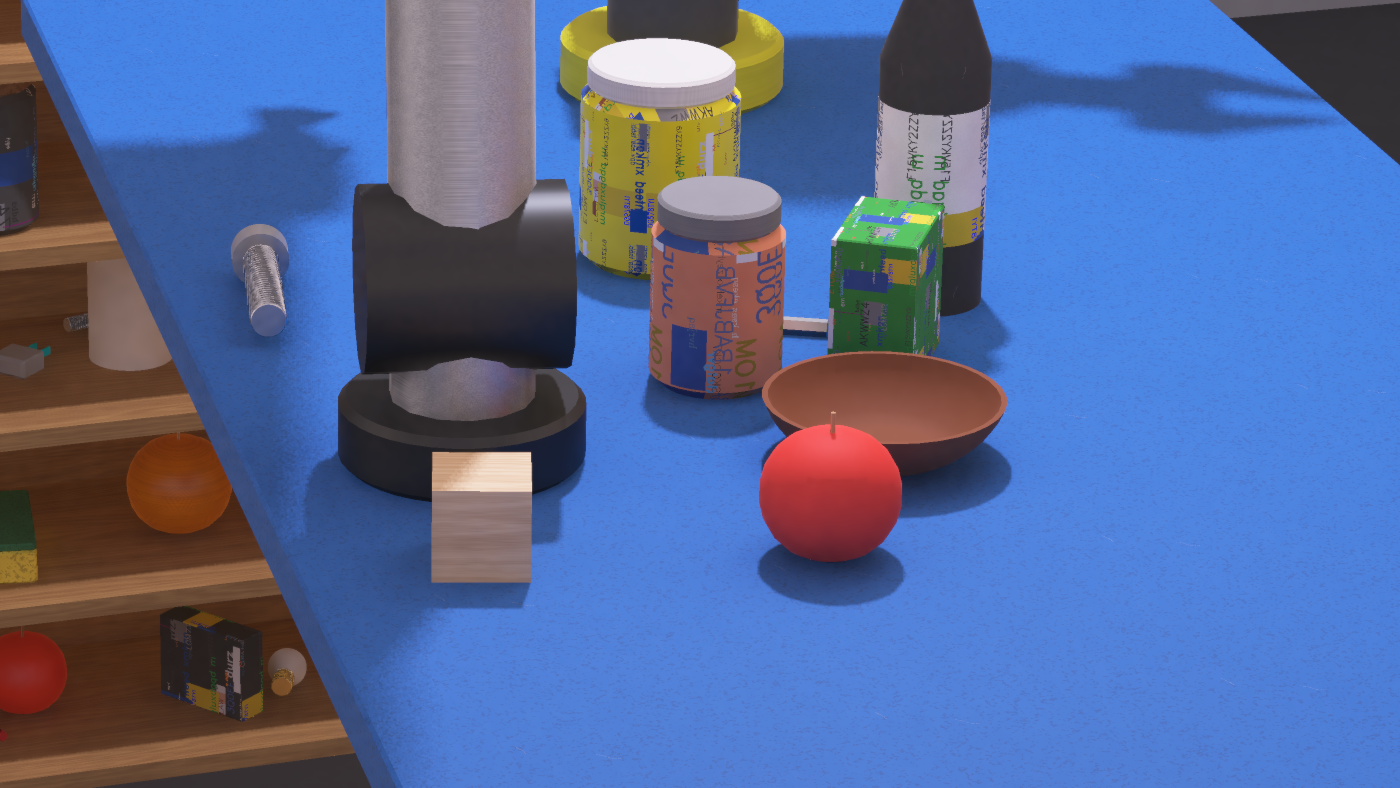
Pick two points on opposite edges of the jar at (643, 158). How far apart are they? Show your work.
Physical span ≈ 8.6 cm
Endpoints: (580, 157), (738, 160)
Apparent span = √((738 − 580)² + (160 − 157)²) = 158 px
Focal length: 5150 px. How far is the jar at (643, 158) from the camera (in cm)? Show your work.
Distance from the camera = focal length × physical span / apparent span = 5150 × 8.6 / 158 = 280.3 cm
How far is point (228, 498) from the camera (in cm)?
405.2
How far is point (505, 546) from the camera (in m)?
2.437
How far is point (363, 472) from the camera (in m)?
2.543
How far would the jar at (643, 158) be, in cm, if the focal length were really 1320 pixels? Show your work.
Distance from the camera = focal length × physical span / apparent span = 1320 × 8.6 / 158 = 71.8 cm
